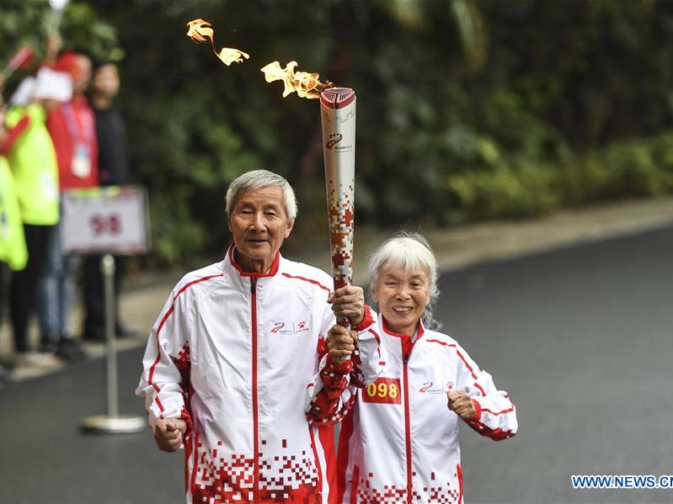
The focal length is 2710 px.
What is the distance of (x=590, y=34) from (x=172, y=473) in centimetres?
2775

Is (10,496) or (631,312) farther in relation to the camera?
(631,312)

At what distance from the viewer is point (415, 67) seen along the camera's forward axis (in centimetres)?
3420

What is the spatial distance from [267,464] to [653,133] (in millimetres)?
38325

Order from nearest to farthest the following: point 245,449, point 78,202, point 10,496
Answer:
point 245,449 < point 10,496 < point 78,202

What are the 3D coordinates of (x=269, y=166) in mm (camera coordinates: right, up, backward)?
(-800, 1020, -32132)

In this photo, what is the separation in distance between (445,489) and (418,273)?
652mm

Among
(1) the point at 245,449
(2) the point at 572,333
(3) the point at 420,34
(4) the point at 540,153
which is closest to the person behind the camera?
(1) the point at 245,449

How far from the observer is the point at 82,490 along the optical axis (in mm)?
13506

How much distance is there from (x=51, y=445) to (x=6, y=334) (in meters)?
6.95

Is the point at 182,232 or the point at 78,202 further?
the point at 182,232

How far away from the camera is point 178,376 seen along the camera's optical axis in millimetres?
7626

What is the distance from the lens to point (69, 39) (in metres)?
23.5

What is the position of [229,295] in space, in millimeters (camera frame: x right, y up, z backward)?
(-301, -123, -7600)

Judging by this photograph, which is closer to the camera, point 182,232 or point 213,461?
point 213,461

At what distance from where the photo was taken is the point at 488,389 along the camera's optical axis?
8.13m

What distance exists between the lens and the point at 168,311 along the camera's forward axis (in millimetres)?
7652

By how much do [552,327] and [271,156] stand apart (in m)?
10.8

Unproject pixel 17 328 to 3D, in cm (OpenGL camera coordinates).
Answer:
(-227, -55, -1925)

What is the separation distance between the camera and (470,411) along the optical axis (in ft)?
25.6

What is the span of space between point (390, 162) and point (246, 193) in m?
26.6

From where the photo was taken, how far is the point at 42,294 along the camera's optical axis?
19.4m

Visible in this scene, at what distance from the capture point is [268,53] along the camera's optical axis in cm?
2930
